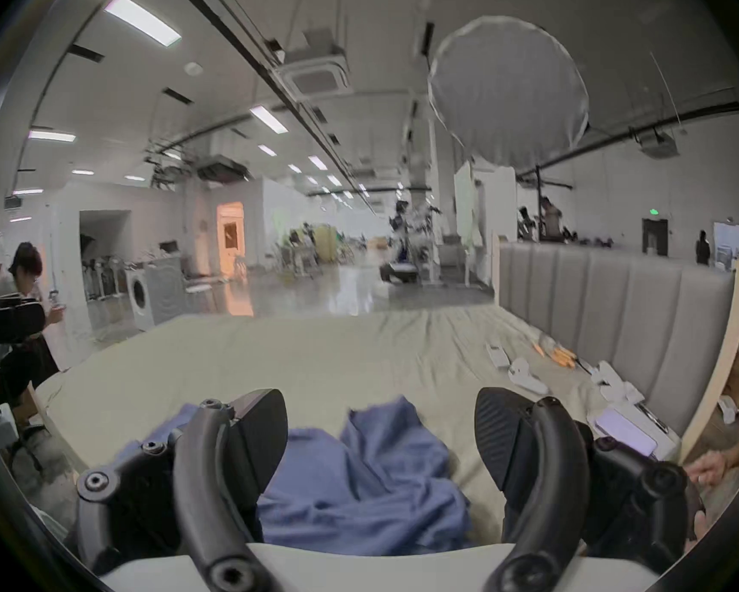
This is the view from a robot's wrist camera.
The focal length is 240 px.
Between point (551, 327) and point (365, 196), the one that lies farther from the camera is point (365, 196).
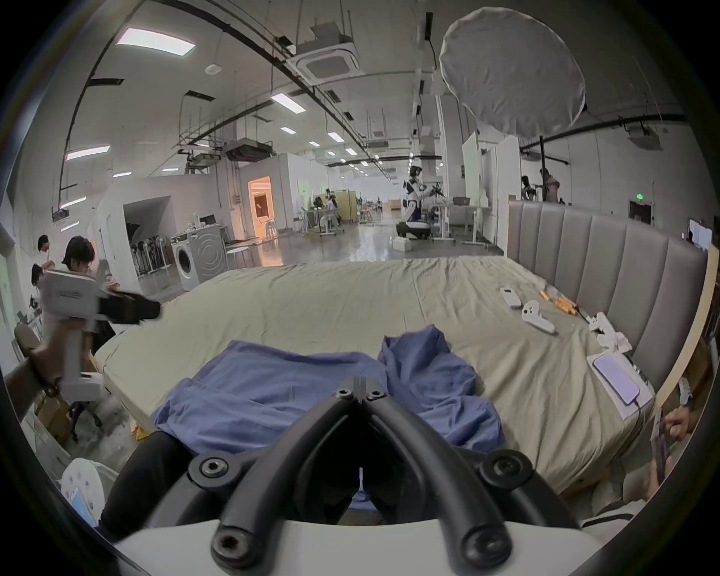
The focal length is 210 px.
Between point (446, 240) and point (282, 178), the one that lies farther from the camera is point (282, 178).
